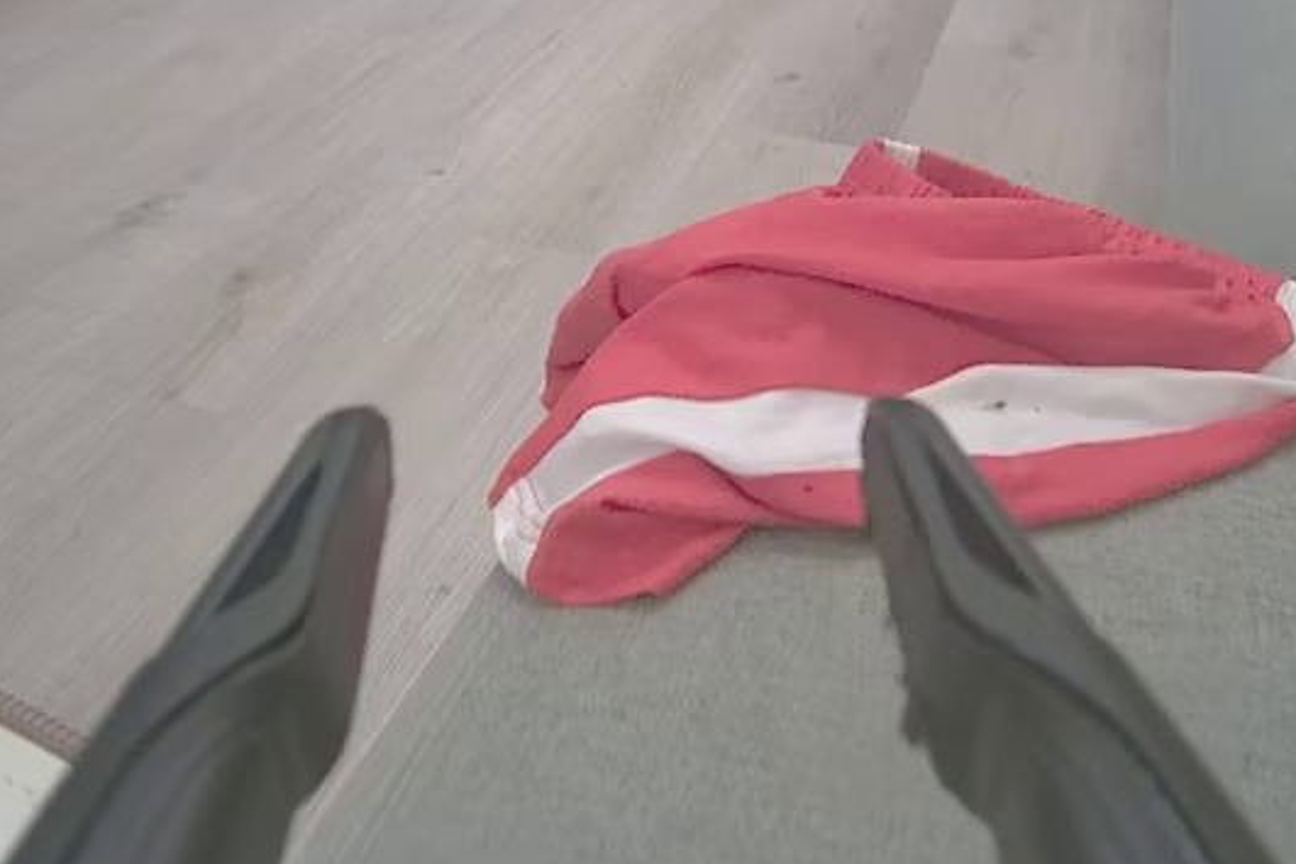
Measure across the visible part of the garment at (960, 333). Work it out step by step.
Physical span ≈ 22.9 cm
Edges: (542, 409), (1279, 276)
Span in pixels = √((1279 - 542)² + (409 - 276)²) = 749 px
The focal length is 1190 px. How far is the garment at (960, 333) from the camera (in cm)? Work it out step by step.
Depth = focal length × physical span / span in pixels = 1190 × 22.9 / 749 = 36.4 cm
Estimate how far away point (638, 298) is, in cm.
38.1
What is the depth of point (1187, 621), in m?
0.285
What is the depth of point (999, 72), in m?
1.432
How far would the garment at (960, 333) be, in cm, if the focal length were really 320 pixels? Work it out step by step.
Depth = focal length × physical span / span in pixels = 320 × 22.9 / 749 = 9.8 cm
